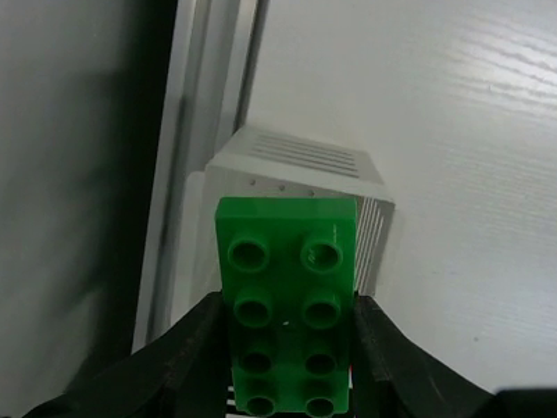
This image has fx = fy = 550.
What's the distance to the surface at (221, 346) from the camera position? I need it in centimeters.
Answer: 12.6
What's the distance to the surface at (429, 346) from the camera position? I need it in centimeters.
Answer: 34.0
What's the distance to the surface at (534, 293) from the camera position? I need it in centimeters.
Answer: 32.5
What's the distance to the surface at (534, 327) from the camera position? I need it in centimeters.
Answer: 33.2
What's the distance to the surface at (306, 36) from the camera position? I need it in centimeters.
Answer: 29.0
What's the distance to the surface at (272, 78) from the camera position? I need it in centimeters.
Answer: 29.8
